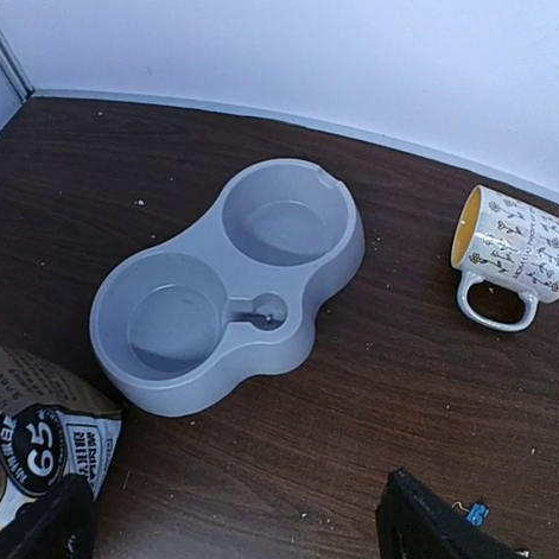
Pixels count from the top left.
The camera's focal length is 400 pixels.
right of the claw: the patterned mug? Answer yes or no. yes
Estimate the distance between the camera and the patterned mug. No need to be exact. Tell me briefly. About 299 mm.
